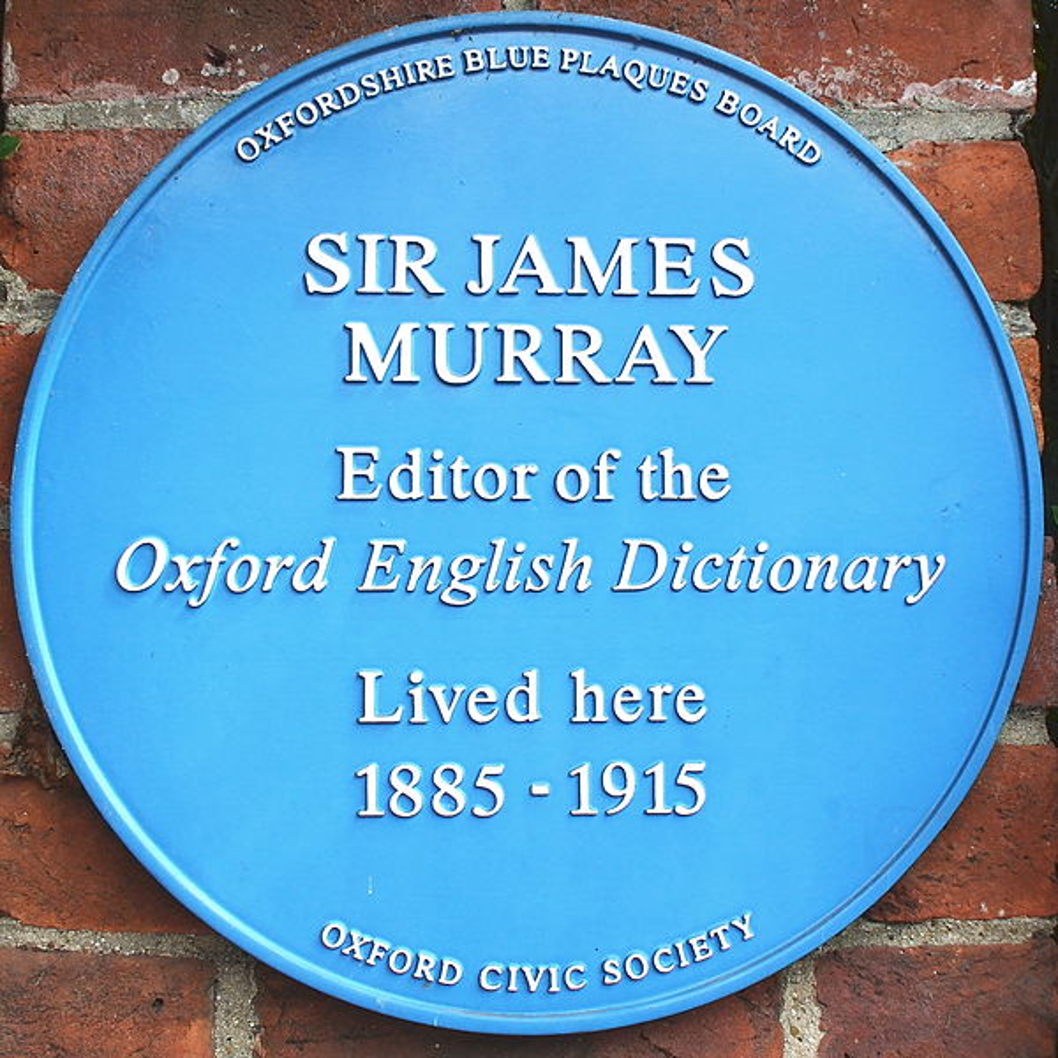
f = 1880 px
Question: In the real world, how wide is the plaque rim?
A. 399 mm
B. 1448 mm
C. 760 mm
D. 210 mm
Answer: A

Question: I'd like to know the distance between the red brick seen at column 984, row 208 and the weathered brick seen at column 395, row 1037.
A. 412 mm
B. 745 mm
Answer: A

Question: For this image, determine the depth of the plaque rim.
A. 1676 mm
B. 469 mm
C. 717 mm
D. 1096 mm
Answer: C

